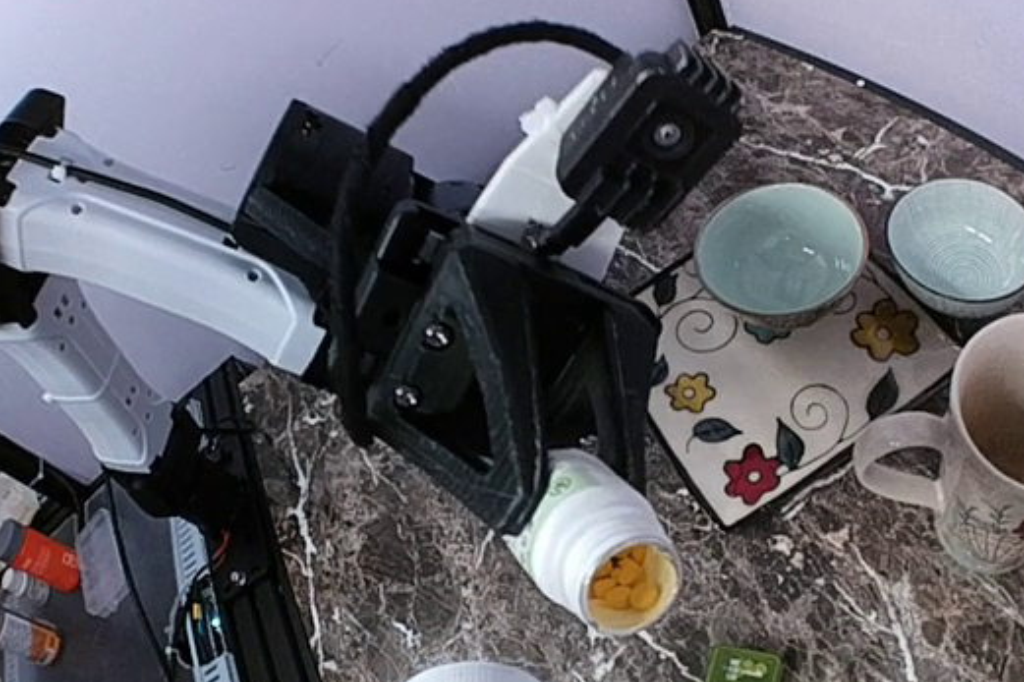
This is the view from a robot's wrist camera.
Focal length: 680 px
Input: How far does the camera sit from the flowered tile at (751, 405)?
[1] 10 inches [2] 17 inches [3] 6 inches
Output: 2
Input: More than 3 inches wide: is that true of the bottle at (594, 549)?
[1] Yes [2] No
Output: 2
